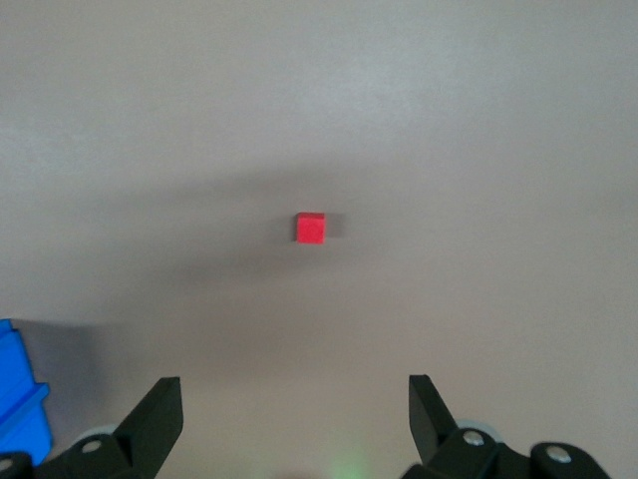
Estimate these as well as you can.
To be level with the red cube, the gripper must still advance 35.5 cm.
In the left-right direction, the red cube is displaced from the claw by 0.1 cm to the right.
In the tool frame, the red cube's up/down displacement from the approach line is 4.2 cm up.
